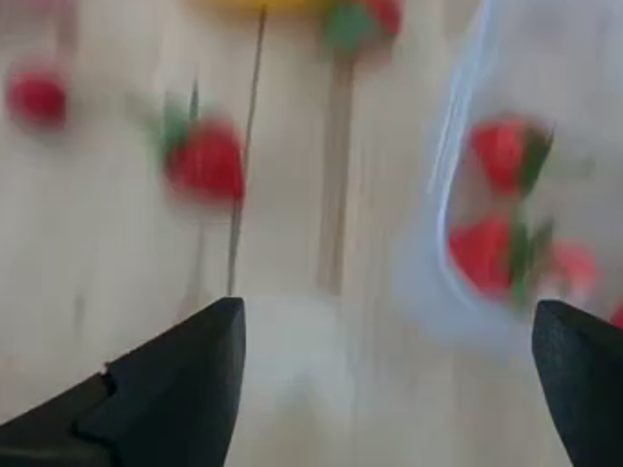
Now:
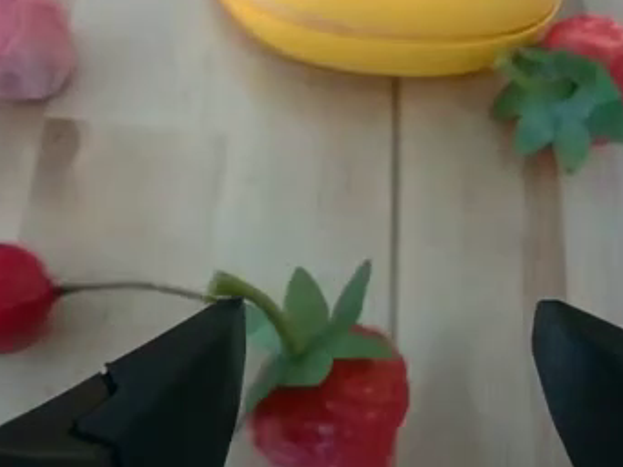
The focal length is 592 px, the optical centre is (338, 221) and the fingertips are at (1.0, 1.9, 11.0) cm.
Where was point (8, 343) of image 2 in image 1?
[48, 119]
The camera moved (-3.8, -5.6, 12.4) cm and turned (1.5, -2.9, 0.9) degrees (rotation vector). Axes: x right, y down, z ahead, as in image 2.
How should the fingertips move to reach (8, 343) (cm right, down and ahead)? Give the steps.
Same point in image 1: (48, 119)
Lens distortion: small
Corrected for the turn = (48, 119) rotated by (-1.5, 2.9, -0.9) degrees = (84, 141)
Shift in y = 141 - 343 = -202 px
Pixels from centre = 141 - 221 = -80 px
Depth = (focal length * move down - pixels from centre * move ahead) / shift = (592 * (-5.6) - (-80) * 12.4) / (-202) = (-3315.2 - (-992)) / (-202) = -2323.2 / (-202) = 11.5 cm
Right of the camera = (x - centre x) * depth / focal length = (8 - 338) * 11.5 / 592 = -6.4 cm
Down from the camera = (y - centre y) * depth / focal length = (343 - 221) * 11.5 / 592 = 2.4 cm
Offset = (right, down, depth) - fingertips = (-6.4, 2.4, 11.5) - (1.0, 1.9, 11.0) = (-7.4, 0.5, 0.5) cm
Between the fingers? no
